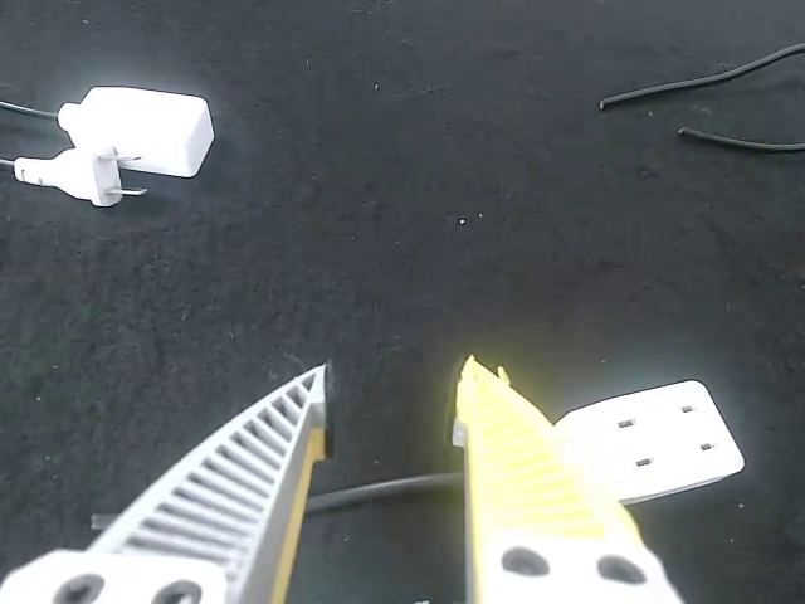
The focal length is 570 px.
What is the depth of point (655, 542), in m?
0.169
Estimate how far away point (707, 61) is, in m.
0.302
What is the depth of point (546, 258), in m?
0.224
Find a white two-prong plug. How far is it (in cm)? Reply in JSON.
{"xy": [88, 175], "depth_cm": 21.3}
